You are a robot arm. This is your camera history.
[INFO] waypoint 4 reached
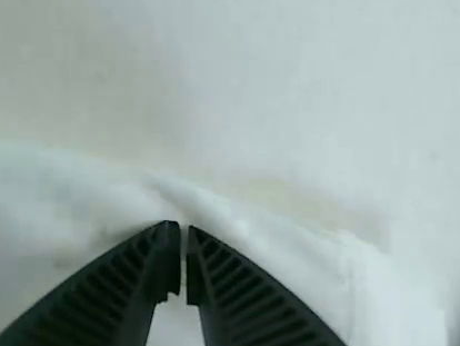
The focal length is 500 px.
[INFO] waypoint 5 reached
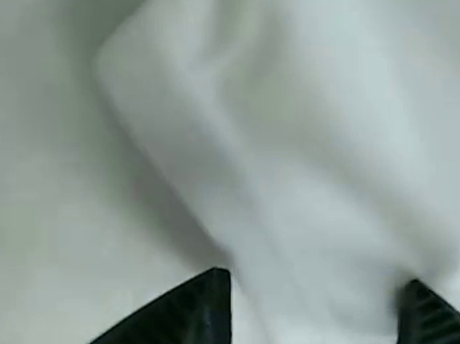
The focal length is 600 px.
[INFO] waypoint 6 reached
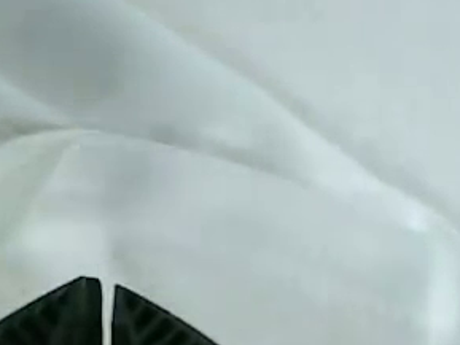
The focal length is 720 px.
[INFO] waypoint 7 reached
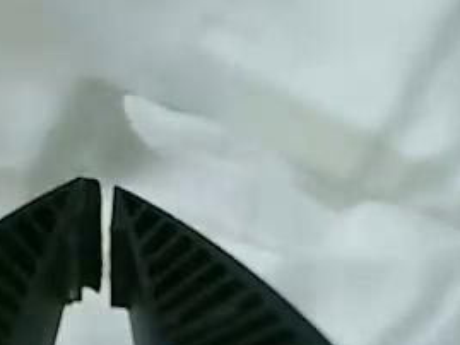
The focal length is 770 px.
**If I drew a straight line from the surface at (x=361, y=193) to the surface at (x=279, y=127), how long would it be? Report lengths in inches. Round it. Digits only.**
1

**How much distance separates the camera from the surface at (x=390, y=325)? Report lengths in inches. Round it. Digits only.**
8

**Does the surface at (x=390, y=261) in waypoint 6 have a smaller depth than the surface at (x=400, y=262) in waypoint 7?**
Yes.

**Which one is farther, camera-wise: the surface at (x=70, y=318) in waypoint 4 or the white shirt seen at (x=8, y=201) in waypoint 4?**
white shirt seen at (x=8, y=201) in waypoint 4

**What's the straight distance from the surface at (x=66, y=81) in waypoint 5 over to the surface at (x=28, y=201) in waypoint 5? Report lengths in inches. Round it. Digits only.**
1

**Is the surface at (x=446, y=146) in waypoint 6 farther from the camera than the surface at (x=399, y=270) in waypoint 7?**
No.

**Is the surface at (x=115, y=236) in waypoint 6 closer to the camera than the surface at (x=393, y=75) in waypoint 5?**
No.

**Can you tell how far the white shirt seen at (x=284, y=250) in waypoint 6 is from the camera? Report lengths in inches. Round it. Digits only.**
6

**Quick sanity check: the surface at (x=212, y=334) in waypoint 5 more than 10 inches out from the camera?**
No.

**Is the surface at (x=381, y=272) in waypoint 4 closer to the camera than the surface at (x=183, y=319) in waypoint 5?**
No.

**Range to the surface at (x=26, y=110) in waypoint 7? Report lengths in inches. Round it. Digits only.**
7

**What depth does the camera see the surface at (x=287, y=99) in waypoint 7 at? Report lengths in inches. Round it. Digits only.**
7

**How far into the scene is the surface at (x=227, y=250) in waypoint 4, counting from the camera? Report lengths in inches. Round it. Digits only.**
5

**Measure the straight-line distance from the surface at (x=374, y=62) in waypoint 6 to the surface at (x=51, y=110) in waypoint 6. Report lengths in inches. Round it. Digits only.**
3

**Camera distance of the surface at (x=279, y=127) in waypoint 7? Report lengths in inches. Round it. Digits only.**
7

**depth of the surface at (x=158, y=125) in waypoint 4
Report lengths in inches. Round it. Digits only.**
5

